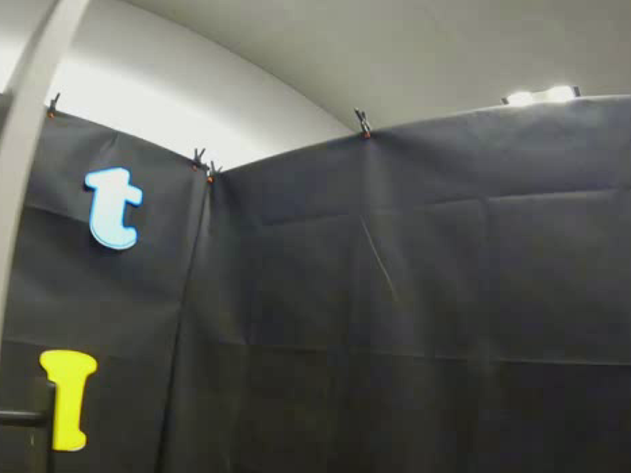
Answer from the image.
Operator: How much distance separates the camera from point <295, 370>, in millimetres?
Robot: 968mm
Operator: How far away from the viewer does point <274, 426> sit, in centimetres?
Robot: 93cm
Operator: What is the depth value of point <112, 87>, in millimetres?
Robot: 1468mm
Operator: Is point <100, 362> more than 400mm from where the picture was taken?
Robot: yes
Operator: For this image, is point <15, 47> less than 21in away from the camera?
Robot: no
